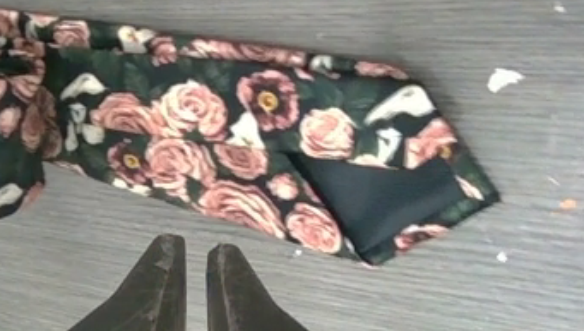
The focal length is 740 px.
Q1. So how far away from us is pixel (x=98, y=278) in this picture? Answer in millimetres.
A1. Pixel (x=98, y=278) sits about 350 millimetres away.

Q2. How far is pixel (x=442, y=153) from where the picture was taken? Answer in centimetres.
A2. The depth is 25.4 centimetres.

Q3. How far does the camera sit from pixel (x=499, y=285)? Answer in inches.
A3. Depth: 10.7 inches.

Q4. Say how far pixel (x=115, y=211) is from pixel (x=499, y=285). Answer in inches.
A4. Roughly 6.5 inches.

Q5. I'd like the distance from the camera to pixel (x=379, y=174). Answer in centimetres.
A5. Pixel (x=379, y=174) sits about 26.5 centimetres away.

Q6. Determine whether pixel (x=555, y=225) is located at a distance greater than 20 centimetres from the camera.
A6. Yes.

